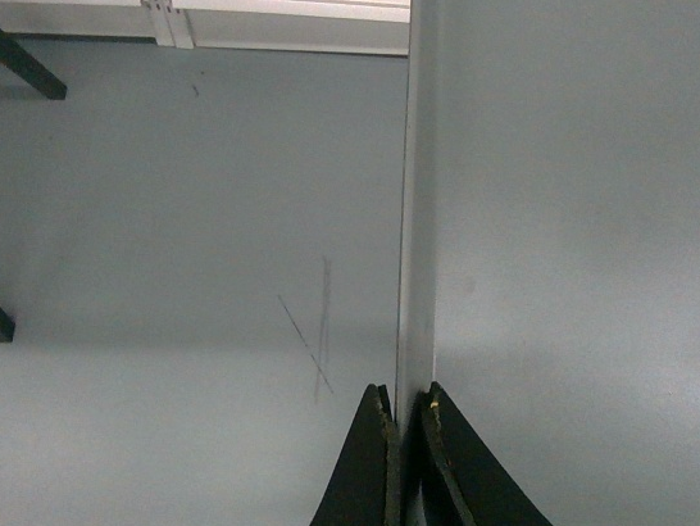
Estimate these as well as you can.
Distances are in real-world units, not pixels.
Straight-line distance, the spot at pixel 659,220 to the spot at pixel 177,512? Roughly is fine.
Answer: 35 inches
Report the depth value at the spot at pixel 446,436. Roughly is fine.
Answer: 3 inches
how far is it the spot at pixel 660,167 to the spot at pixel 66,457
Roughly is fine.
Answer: 39 inches
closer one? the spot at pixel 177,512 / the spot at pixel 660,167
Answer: the spot at pixel 660,167
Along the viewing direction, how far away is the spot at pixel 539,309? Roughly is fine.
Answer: 4 inches
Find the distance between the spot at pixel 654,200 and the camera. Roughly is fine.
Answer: 5 inches
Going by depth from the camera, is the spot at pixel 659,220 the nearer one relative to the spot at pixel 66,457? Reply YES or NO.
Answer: YES
